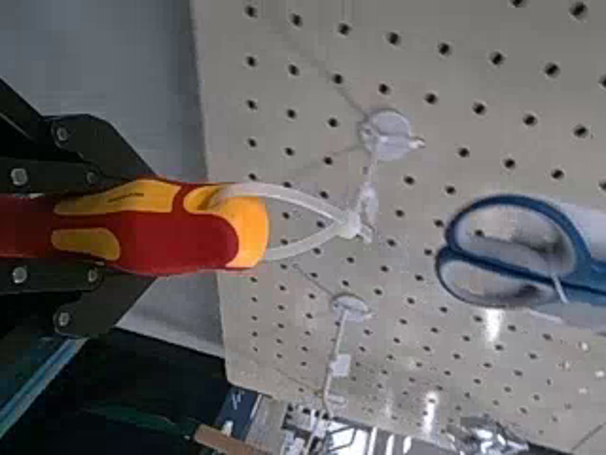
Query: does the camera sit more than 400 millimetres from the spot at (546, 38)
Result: No
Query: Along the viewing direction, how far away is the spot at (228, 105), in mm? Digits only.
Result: 288
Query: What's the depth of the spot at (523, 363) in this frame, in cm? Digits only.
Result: 35.1
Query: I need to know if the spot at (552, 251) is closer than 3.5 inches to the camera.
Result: No
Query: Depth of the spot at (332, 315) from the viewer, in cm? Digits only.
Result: 39.0
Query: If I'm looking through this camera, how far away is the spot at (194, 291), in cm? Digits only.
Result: 50.0
